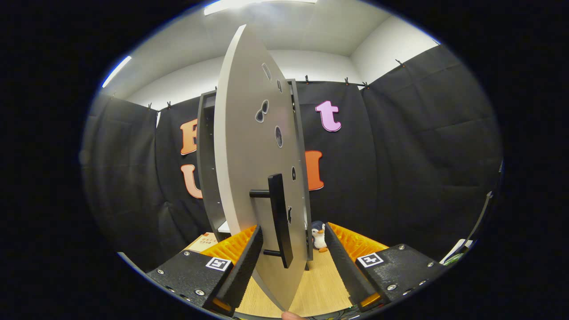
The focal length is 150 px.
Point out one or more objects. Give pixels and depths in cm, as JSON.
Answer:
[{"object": "penguin toy", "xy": [318, 237], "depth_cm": 65.1}, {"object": "lone shoe cabinet", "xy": [206, 165], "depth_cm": 48.6}]

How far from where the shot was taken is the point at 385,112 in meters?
0.804

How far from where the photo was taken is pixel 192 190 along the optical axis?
89.6cm

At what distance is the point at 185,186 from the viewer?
0.898 meters

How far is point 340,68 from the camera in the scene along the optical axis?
3.516 ft

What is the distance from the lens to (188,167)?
895mm

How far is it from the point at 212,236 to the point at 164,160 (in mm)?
775

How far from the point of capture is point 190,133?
903 mm

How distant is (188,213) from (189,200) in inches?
5.44

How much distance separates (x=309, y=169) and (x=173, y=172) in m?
1.052

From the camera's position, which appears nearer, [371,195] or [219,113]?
[219,113]

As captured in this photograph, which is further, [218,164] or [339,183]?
[339,183]

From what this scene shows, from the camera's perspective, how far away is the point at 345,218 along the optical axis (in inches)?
36.48

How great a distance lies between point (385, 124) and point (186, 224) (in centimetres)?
175.6

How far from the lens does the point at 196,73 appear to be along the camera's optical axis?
97.7cm

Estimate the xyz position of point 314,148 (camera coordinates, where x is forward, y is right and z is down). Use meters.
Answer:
(0.932, 0.166, -0.128)

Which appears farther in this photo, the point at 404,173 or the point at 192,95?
the point at 192,95

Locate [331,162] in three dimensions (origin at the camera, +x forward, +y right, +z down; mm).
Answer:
(931, 283, -22)
